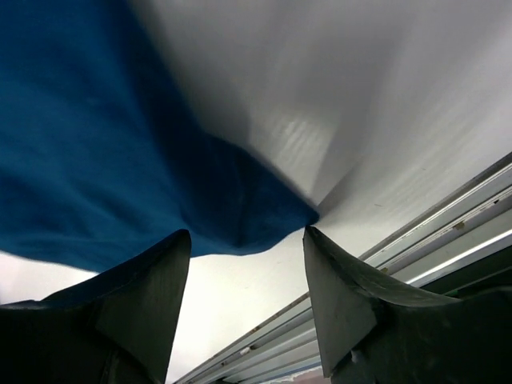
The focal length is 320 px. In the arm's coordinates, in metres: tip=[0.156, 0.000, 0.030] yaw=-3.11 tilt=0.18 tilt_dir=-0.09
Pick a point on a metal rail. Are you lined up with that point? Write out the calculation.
Metal rail: pixel (432, 233)
Spot straight below the gripper: (248, 227)
Error right in the image ≈ 0.098 m
Error up in the image ≈ -0.022 m
Image right, in the arm's axes = (cos(yaw), sin(yaw)) = (cos(-3.11), sin(-3.11)) = (-1.000, -0.032)
Image up, in the arm's axes = (-sin(yaw), cos(yaw)) = (0.032, -1.000)
Move = error right × image right + error up × image up = 0.098 × (-1.000, -0.032) + (-0.022) × (0.032, -1.000) = (-0.099, 0.019) m
New position = tip + move = (0.156, 0.000) + (-0.099, 0.019) = (0.057, 0.019) m
Length of the move = √((-0.099)² + 0.019²) = 0.101 m
Lined up (within 0.02 m)? 0.101 ≥ 0.02, so no
